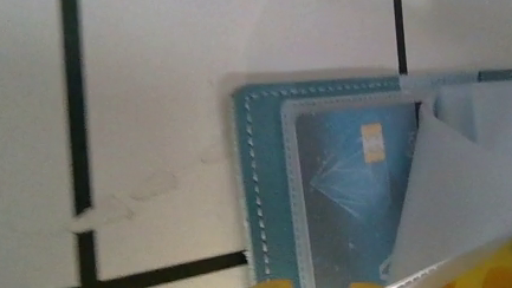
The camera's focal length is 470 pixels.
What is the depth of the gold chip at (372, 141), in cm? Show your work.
Real span ≈ 1.1 cm
Endpoints: (370, 124), (375, 162)
Span in the image = √((375 - 370)² + (162 - 124)²) = 38 px
Depth = focal length × real span / span in the image = 470 × 1.1 / 38 = 13.6 cm
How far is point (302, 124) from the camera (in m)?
0.125
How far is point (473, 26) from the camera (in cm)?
17.9
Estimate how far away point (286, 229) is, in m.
0.120
